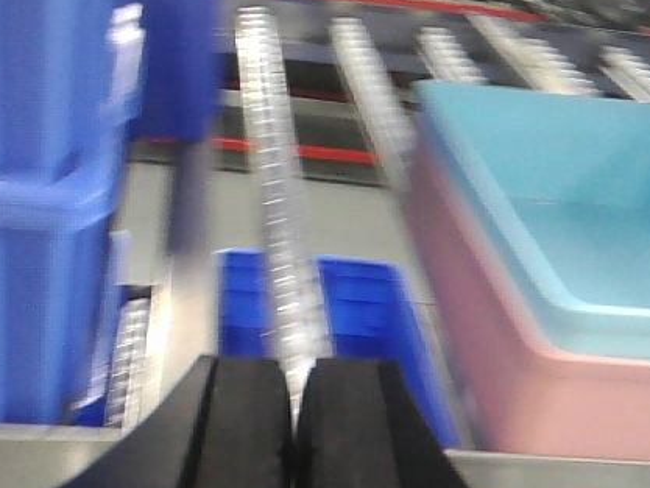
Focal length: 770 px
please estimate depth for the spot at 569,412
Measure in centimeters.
Roughly 44.2 cm.
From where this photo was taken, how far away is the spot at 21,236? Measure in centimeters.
That's 32.7 cm.
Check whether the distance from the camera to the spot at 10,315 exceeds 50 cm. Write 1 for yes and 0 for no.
0
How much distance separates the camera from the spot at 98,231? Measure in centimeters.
Looks like 41.0 cm.
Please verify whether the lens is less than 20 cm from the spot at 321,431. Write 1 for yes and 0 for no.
1
